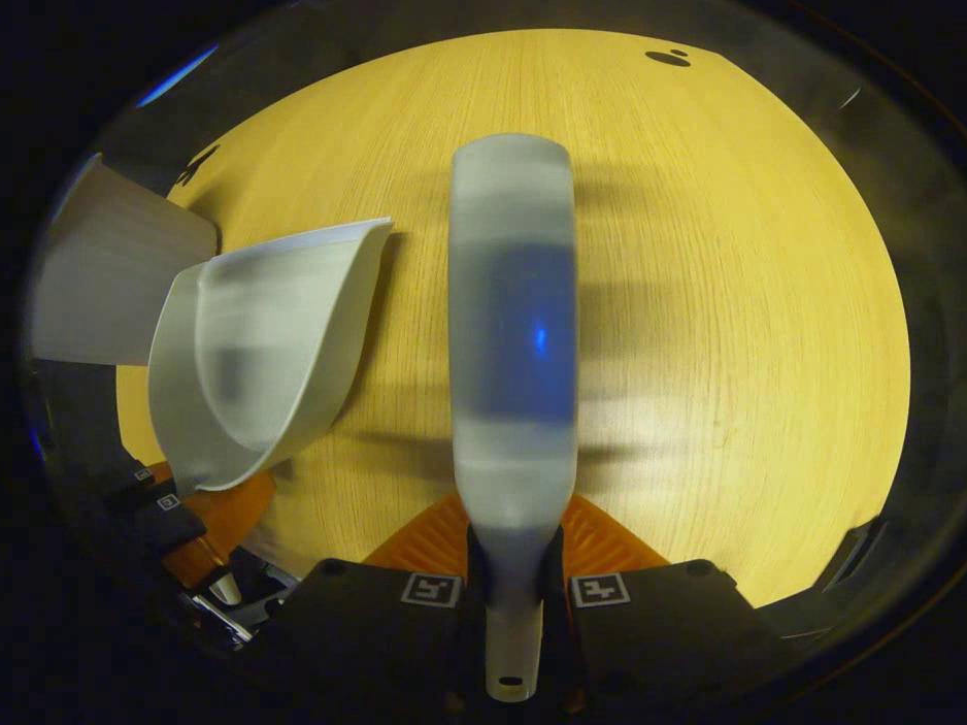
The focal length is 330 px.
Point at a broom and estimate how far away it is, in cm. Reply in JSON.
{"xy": [513, 333], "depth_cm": 8.0}
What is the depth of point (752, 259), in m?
0.14
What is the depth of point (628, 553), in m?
0.08
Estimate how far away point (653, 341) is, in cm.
14.7
